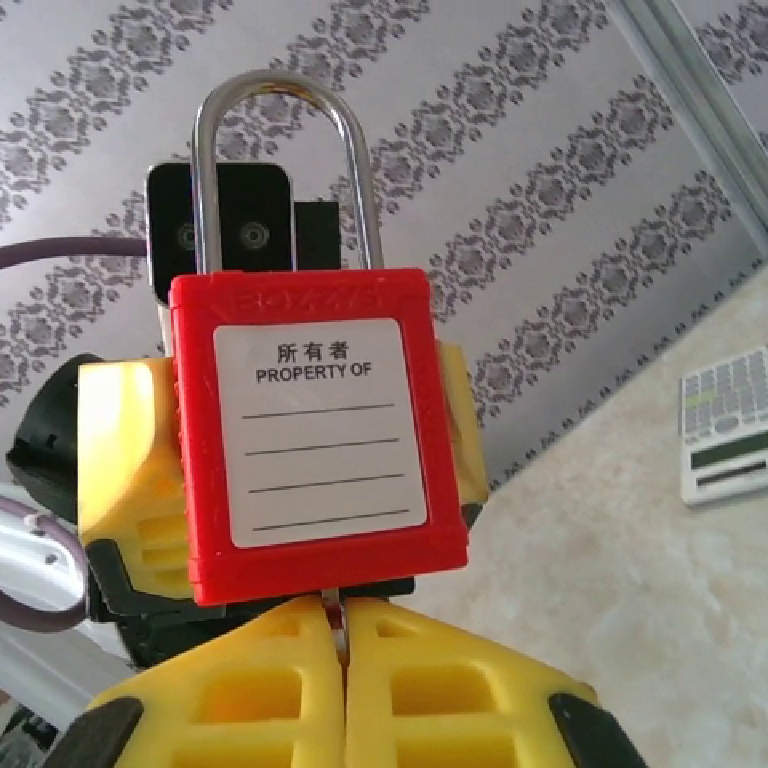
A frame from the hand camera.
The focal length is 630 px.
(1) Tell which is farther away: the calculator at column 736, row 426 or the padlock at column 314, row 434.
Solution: the calculator
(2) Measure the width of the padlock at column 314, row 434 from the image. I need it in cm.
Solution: 3.7 centimetres
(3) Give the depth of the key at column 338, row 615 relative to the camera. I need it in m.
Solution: 0.083 metres
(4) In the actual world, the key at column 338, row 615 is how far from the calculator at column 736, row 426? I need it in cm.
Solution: 53.5 centimetres
